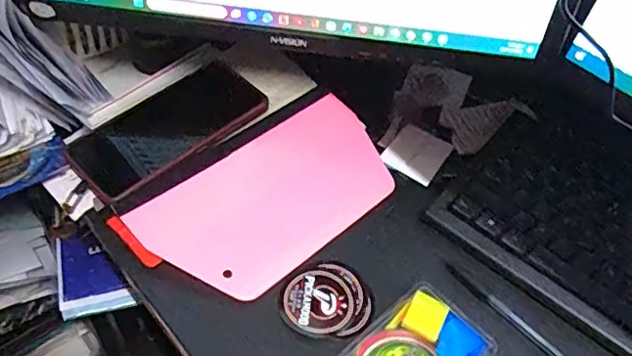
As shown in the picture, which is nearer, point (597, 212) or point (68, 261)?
point (597, 212)

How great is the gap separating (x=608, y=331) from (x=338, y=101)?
11.74 inches

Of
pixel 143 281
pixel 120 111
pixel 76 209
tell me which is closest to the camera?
pixel 143 281

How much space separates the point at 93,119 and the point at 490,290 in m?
0.382

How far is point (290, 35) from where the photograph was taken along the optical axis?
468mm

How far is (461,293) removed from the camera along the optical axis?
42.1 centimetres

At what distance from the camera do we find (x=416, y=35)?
18.16 inches

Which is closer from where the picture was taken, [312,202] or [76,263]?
[312,202]

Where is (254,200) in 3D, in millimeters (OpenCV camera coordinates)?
(-50, 19, 446)

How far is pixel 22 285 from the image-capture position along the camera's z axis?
592 mm

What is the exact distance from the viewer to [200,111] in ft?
1.875

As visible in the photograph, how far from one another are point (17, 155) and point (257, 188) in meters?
0.207

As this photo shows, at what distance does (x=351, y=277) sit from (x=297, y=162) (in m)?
0.113

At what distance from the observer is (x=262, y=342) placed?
397 millimetres

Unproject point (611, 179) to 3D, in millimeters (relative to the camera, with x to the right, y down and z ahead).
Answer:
(240, 1, 447)

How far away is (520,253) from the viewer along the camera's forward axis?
438mm

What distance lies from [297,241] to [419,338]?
12.1cm

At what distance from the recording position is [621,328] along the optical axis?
0.406 meters

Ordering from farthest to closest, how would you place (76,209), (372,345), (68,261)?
(68,261) > (76,209) > (372,345)

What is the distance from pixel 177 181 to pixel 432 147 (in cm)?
23.5

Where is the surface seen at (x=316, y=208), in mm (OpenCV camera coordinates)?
(0, 26, 457)

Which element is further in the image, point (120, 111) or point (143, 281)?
point (120, 111)

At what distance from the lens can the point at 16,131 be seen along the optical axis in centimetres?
45.3
